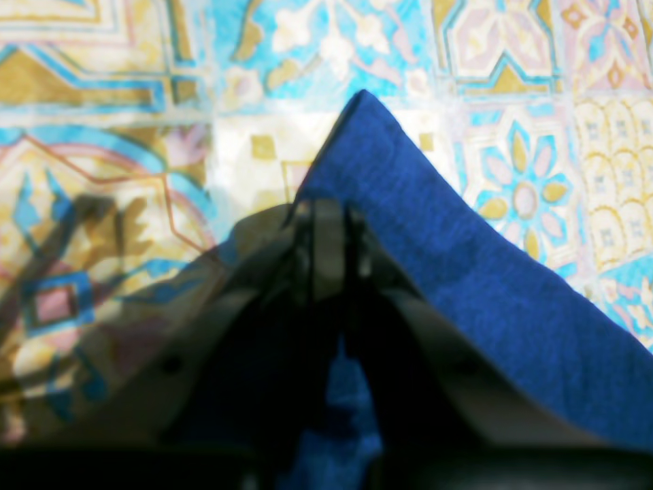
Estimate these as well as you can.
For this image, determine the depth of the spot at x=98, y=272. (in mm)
Depth: 90 mm.
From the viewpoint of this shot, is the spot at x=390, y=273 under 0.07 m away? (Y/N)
N.
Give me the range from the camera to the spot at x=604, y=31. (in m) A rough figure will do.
Approximately 0.18 m.
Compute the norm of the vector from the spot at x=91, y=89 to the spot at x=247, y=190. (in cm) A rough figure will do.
~4 cm
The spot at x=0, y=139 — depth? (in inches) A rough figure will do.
Roughly 3 in.
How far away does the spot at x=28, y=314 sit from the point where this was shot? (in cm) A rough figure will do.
8 cm or so.
